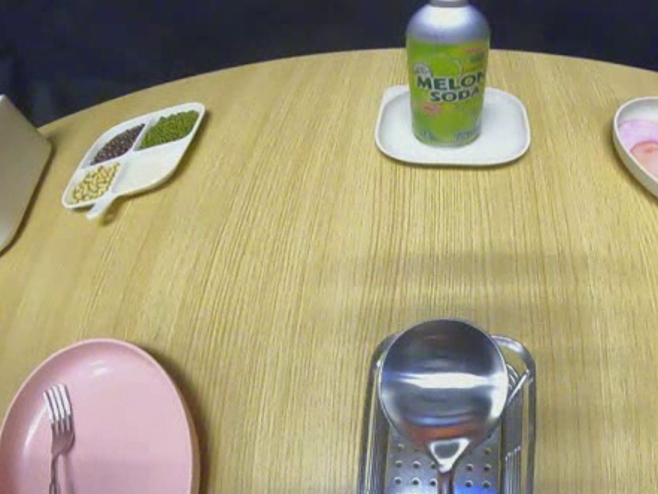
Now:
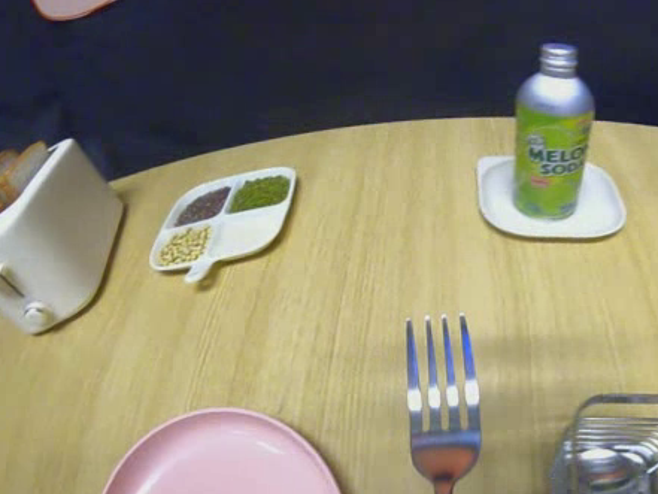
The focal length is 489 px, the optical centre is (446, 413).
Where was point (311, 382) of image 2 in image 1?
[185, 310]
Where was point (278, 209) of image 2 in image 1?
[181, 143]
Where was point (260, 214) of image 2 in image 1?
[165, 149]
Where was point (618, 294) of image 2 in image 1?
[504, 224]
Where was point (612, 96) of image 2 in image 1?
[555, 31]
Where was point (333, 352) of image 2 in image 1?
[206, 283]
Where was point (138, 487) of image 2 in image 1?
[31, 418]
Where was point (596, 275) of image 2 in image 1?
[484, 204]
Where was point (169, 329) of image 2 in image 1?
[71, 264]
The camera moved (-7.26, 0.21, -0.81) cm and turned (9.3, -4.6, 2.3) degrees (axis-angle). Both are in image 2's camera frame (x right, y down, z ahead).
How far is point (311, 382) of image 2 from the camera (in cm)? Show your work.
Same point in image 1: (185, 310)
Lens distortion: too large to triangulate
Depth by eye ≈ 35.6 cm
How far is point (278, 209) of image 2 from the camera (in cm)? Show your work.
Same point in image 1: (181, 143)
Lens distortion: too large to triangulate
Depth by eye ≈ 43.9 cm
